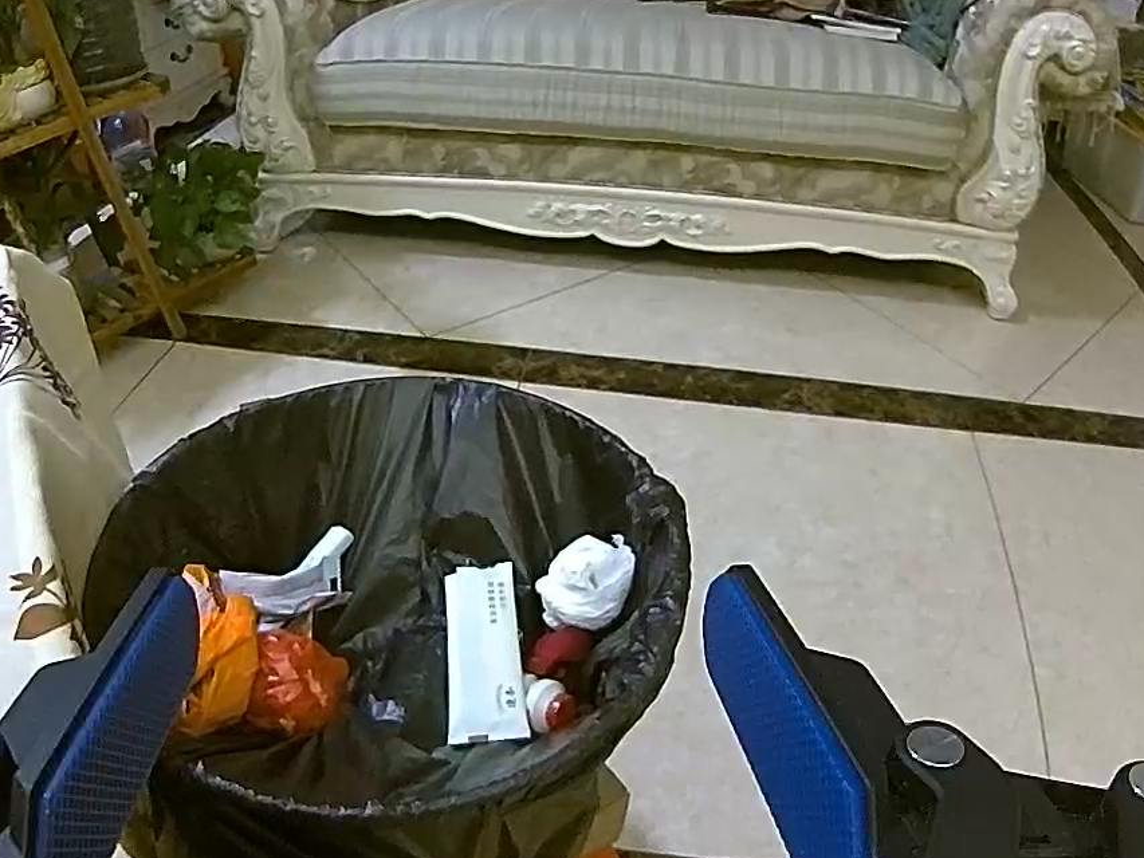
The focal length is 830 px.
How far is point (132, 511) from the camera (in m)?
0.394
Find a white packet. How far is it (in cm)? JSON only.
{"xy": [483, 649], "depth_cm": 37.2}
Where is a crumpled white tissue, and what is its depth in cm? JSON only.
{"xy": [584, 575], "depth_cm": 37.4}
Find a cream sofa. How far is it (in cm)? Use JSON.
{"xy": [653, 81], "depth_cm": 138.7}
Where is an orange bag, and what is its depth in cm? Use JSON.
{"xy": [274, 673], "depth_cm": 35.0}
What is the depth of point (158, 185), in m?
1.499
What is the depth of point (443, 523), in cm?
43.9
